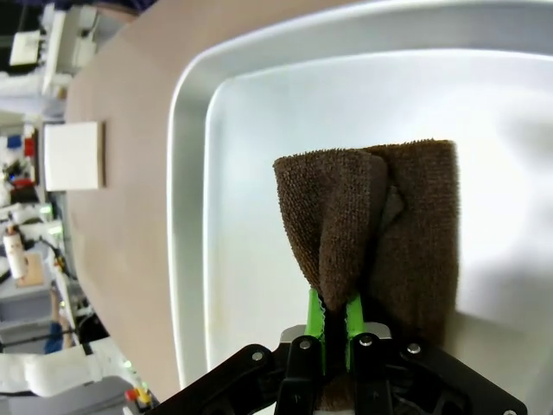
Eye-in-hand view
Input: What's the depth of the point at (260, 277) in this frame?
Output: That's 0.212 m.
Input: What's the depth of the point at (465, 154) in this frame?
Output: That's 0.113 m.
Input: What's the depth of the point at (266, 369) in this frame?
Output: That's 0.094 m.
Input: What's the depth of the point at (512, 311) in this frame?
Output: That's 0.102 m.
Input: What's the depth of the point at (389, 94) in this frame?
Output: That's 0.134 m.
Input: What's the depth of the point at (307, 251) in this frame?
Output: That's 0.133 m.
